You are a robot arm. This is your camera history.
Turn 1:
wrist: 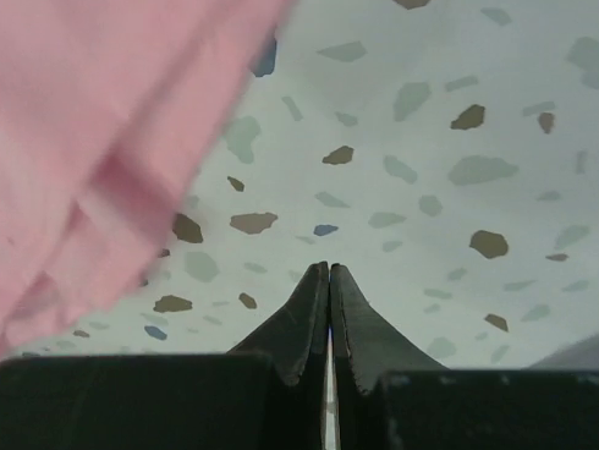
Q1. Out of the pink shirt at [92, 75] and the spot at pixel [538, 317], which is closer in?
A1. The pink shirt at [92, 75]

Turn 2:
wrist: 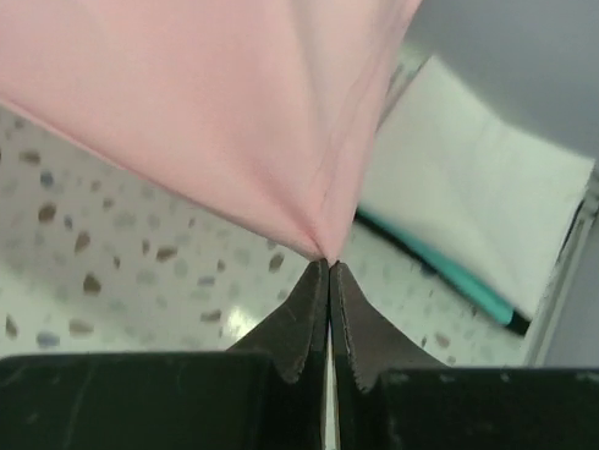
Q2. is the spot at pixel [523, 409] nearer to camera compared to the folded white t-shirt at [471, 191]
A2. Yes

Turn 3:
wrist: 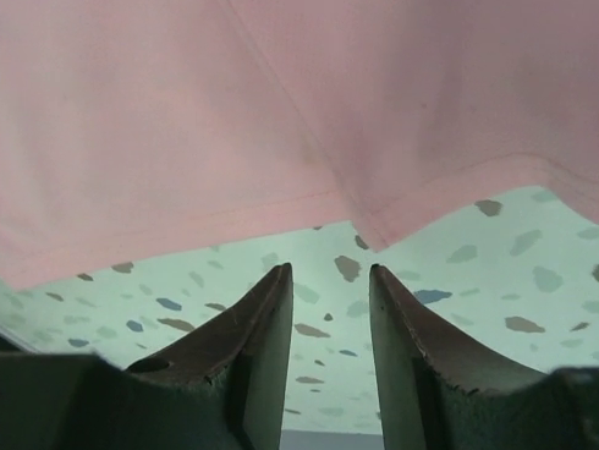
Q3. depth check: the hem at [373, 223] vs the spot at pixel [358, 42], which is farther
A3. The hem at [373, 223]

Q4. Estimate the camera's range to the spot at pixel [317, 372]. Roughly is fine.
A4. About 34 centimetres

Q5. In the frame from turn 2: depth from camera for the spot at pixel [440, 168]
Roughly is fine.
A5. About 49 centimetres

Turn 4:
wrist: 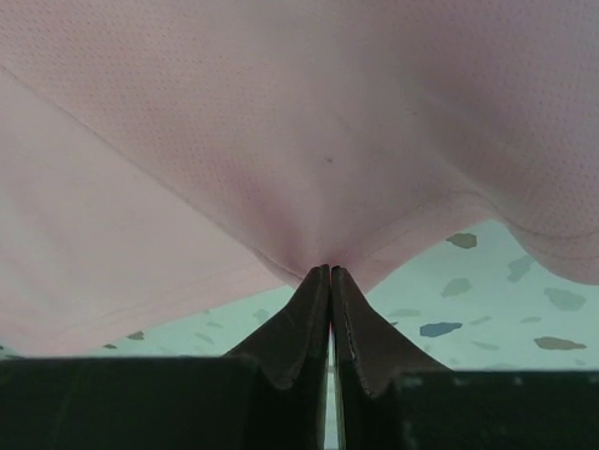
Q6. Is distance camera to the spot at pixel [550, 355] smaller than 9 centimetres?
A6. No

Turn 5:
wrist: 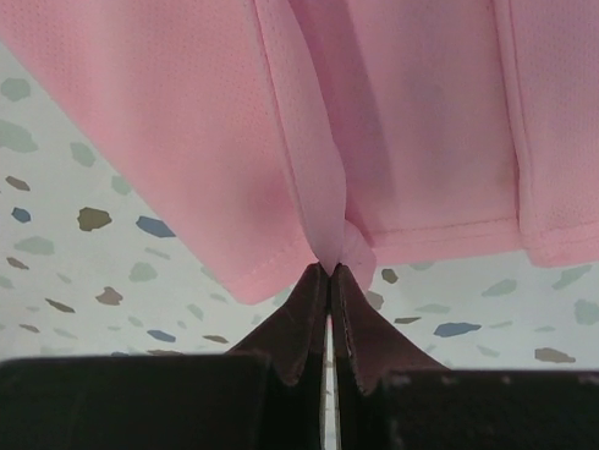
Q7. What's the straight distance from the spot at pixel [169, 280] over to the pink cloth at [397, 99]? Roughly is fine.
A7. About 14 centimetres

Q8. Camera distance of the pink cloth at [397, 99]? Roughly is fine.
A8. About 13 centimetres

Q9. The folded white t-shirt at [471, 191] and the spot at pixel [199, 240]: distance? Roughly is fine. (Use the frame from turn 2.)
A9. About 28 centimetres

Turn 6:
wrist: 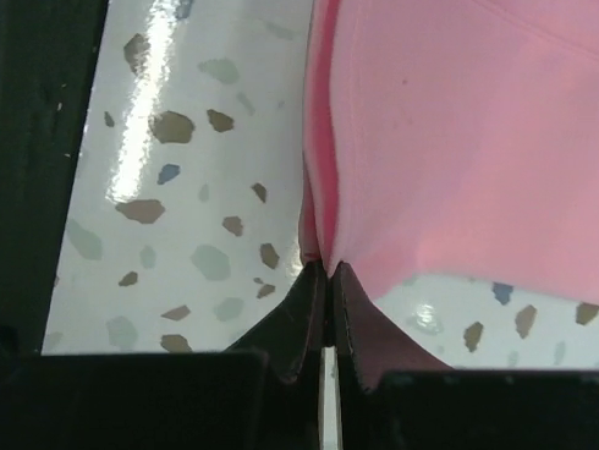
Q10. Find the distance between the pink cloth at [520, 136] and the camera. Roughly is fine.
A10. About 22 centimetres

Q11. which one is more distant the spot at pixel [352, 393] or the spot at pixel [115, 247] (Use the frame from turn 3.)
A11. The spot at pixel [352, 393]

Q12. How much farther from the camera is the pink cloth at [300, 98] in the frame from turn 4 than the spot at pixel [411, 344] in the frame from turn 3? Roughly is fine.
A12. 3 centimetres

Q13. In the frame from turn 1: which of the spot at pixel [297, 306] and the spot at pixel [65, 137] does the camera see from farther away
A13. The spot at pixel [65, 137]

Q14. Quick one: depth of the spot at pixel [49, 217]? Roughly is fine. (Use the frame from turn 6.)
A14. About 22 centimetres

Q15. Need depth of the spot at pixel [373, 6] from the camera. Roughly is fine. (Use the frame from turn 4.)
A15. About 9 centimetres

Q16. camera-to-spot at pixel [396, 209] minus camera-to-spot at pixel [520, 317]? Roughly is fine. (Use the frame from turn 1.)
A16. About -4 centimetres

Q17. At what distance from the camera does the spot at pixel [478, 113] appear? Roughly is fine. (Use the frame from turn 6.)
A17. About 21 centimetres

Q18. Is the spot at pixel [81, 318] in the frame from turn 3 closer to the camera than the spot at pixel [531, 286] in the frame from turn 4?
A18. No

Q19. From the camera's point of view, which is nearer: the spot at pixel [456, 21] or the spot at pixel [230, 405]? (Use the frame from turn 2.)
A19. The spot at pixel [230, 405]

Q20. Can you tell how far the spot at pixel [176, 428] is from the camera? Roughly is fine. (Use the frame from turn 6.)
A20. About 3 centimetres

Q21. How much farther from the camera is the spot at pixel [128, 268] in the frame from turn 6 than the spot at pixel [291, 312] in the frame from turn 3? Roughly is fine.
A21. 9 centimetres

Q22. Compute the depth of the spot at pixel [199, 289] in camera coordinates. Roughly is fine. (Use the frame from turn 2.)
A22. About 46 centimetres

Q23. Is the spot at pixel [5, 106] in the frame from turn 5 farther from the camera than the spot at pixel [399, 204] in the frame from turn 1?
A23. No

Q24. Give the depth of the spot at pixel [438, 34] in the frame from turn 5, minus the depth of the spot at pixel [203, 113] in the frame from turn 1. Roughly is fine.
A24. -6 centimetres

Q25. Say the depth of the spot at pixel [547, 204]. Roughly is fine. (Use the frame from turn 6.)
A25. About 23 centimetres

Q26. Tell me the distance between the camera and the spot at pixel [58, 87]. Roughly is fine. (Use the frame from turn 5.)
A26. About 14 centimetres

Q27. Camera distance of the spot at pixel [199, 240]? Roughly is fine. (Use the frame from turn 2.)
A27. About 48 centimetres

